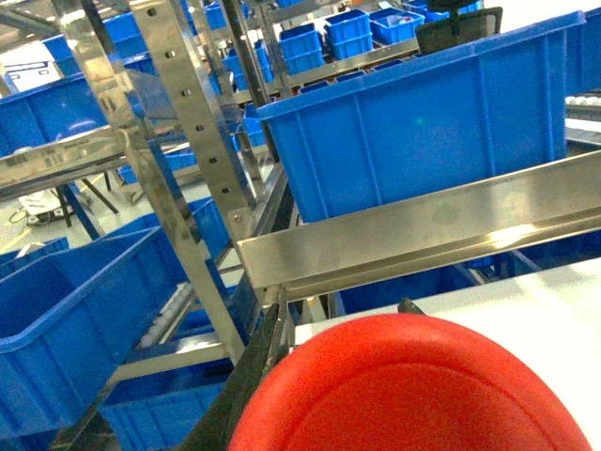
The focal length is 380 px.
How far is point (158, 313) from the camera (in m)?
0.82
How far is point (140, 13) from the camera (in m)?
0.45
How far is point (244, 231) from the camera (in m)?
0.57
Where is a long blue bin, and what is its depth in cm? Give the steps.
Position in the image: (368, 141)
Endpoints: (285, 168), (565, 86)
Apparent span = √((565 − 285)² + (168 − 86)²) = 292 px
Actual span ≈ 32.1 cm
Depth = focal length × actual span ÷ apparent span = 380 × 32.1 ÷ 292 = 41.8 cm
